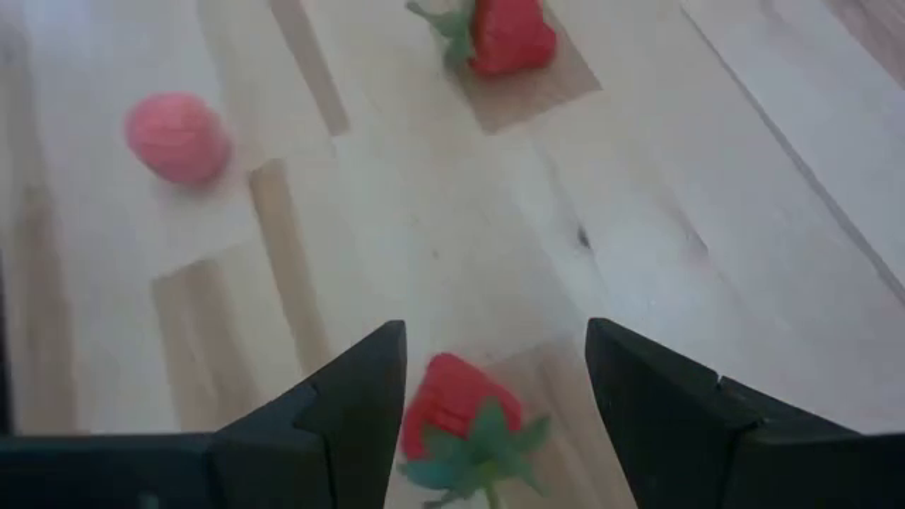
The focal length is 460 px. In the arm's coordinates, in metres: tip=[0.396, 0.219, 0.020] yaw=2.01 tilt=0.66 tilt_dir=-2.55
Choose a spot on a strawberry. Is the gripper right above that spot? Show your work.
Strawberry: at (467, 440)
Spot straight below the gripper: (501, 349)
Error right in the image ~ -0.008 m
Error up in the image ~ -0.025 m
Image right, in the arm's axes = (cos(yaw), sin(yaw)) = (cos(2.01), sin(2.01)) = (-0.425, 0.905)
Image up, in the arm's axes = (-sin(yaw), cos(yaw)) = (-0.905, -0.425)
Move = error right * image right + error up * image up = -0.008 * (-0.425, 0.905) + (-0.025) * (-0.905, -0.425) = (0.026, 0.003) m
Goal = tip + move = (0.396, 0.219) + (0.026, 0.003) = (0.422, 0.222) m
Distance to move = sqrt(0.026**2 + 0.003**2) = 0.026 m
Lined up (within 0.02 m)? 0.026 >= 0.02, so no
